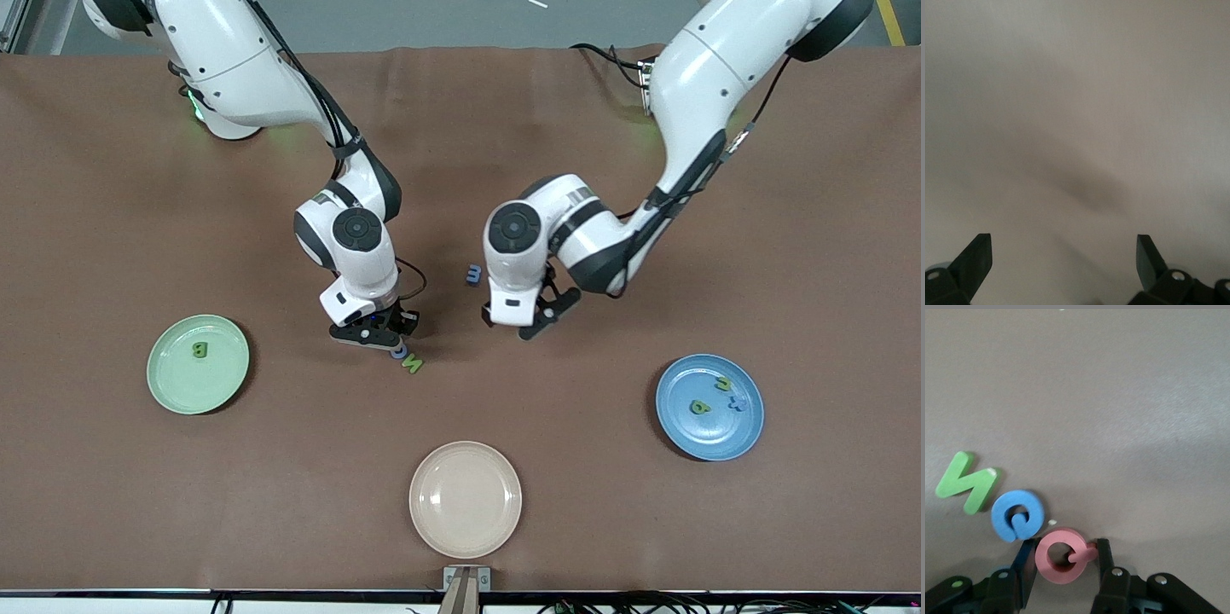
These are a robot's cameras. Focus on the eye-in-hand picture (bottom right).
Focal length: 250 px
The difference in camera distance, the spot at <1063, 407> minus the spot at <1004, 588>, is 6 cm.
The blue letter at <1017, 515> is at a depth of 15 cm.
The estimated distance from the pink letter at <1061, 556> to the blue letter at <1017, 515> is 4 cm.
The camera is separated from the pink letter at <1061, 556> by 16 cm.
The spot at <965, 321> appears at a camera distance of 16 cm.
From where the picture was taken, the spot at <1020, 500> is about 15 cm away.
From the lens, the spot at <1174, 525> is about 16 cm away.
